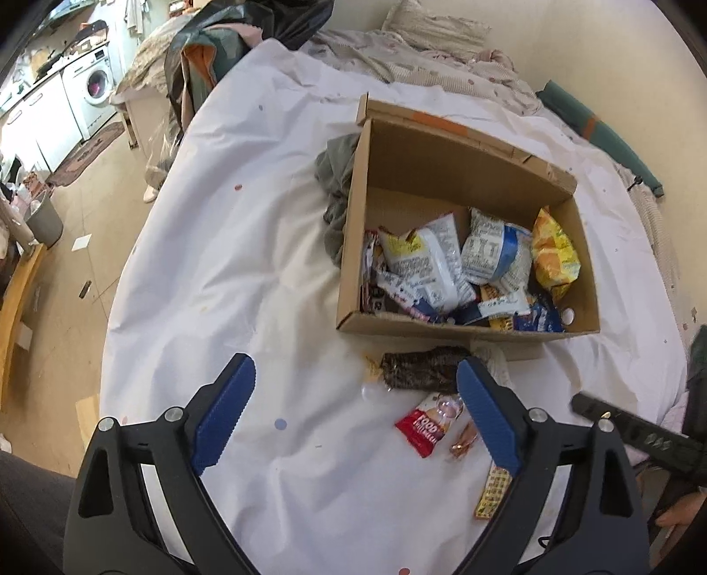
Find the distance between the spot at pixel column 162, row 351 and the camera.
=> 8.0 in.
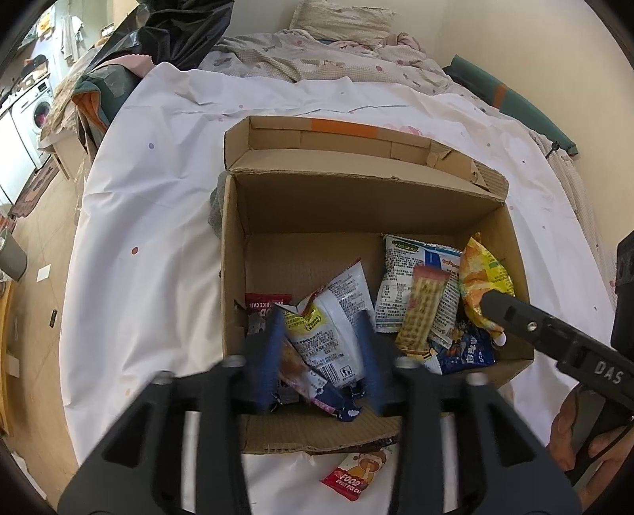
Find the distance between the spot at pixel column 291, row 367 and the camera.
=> 6.8 in.
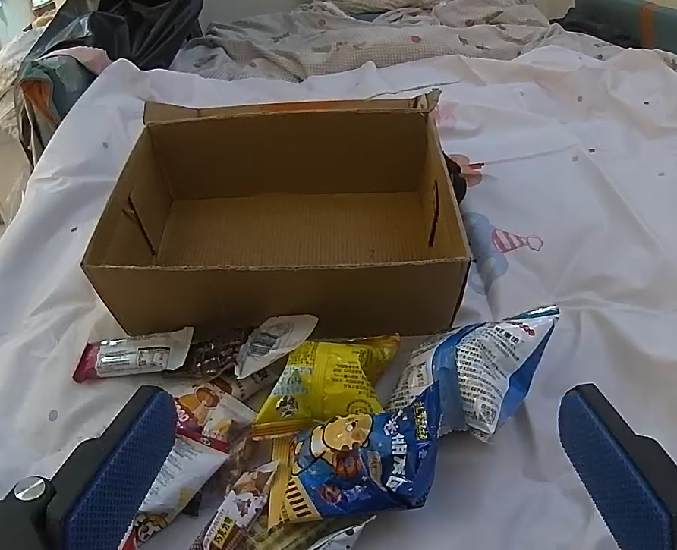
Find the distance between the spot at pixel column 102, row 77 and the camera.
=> 25.9 in.
